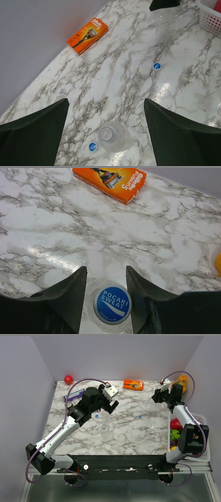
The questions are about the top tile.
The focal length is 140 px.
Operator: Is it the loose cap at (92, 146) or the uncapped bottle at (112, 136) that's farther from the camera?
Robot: the loose cap
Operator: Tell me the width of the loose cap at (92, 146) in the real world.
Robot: 2.8 cm
